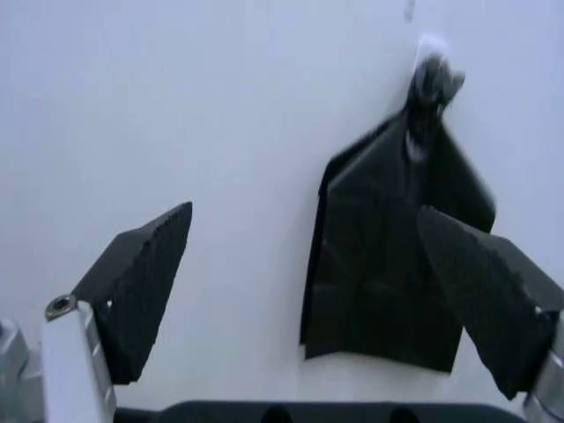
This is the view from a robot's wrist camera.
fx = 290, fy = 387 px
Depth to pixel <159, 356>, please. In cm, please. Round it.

54 cm

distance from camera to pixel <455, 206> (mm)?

496 mm

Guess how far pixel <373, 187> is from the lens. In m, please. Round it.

0.48 m

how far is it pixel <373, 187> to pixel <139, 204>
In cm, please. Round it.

39 cm

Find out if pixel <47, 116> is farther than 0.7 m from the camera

no

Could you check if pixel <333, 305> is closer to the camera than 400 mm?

no

